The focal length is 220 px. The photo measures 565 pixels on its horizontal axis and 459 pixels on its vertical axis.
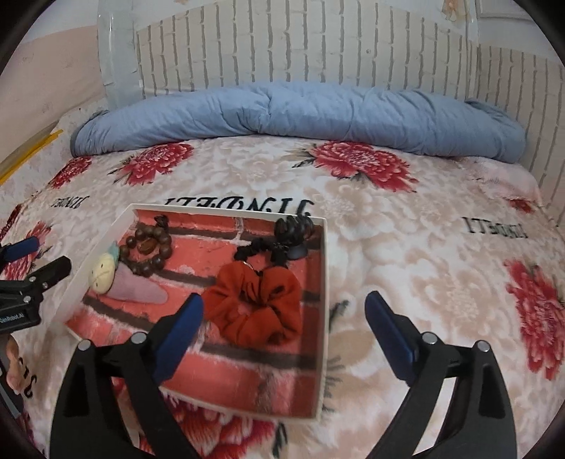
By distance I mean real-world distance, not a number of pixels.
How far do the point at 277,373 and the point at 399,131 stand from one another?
25.70 inches

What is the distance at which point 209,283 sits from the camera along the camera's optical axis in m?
0.24

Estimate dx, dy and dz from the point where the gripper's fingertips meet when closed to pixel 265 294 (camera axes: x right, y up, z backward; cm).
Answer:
(-1.8, -2.3, -6.9)

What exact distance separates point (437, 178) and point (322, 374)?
1.794ft

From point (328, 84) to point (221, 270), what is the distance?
759 mm

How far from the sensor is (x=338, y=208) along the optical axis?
0.35 meters

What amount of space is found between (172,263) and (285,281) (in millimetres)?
166

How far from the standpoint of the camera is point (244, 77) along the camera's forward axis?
2.736ft

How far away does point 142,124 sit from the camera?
59.5cm

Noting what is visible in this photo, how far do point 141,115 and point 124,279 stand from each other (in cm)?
71.9

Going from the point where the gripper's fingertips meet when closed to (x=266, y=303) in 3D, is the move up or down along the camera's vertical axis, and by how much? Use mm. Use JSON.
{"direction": "down", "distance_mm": 30}

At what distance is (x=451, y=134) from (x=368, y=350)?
0.67 metres

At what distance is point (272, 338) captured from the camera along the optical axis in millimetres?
198

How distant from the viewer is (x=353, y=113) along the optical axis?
1.779ft

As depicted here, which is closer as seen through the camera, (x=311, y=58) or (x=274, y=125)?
(x=274, y=125)

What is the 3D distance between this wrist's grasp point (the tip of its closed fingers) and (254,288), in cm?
8.7

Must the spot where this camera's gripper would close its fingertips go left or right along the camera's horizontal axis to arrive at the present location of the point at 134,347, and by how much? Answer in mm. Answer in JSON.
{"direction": "left", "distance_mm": 59}

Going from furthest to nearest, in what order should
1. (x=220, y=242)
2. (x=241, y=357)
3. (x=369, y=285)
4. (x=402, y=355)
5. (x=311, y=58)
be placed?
1. (x=311, y=58)
2. (x=220, y=242)
3. (x=369, y=285)
4. (x=241, y=357)
5. (x=402, y=355)

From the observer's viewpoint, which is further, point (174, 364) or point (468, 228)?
point (468, 228)

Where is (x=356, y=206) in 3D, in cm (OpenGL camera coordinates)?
(12.2, 4.2, -34.4)

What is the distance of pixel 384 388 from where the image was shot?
0.494ft

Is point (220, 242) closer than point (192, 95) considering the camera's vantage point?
Yes

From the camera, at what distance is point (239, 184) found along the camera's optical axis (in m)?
0.40

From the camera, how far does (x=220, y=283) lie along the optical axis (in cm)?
20.6

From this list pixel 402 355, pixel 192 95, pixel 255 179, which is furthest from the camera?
pixel 192 95

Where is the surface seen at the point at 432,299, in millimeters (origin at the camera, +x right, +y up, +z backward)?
(185, -84, -216)

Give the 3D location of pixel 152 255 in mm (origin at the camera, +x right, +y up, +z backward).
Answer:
(-189, -34, -272)
